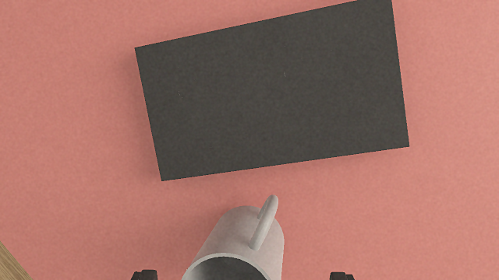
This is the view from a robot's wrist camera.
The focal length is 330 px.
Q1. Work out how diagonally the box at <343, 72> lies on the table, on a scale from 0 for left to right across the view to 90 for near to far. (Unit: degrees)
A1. ~10°

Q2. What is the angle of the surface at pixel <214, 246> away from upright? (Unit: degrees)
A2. ~0°

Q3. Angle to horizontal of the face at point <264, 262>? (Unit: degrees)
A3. ~90°

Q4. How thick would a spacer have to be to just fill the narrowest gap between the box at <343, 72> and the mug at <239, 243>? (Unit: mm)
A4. ~30 mm

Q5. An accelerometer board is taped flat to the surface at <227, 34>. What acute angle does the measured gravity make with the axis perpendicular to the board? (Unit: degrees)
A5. ~0°

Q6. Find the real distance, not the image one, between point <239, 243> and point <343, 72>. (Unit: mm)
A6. ~184 mm

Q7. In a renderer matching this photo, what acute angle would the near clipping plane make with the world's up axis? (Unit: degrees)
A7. ~79°

